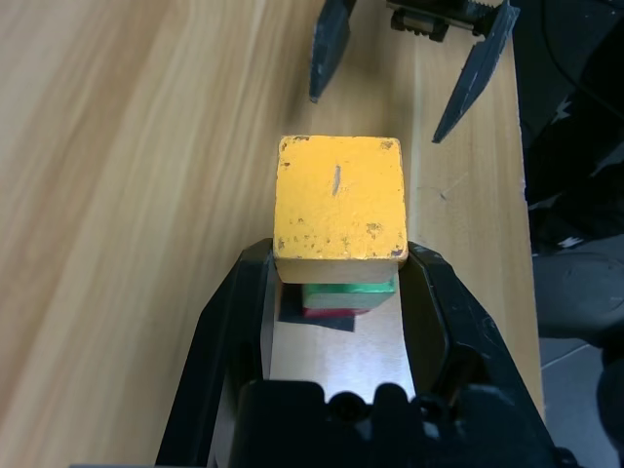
Locate the small yellow cube and estimate the distance from the camera (centimetres). Answer: (339,200), 10.3cm
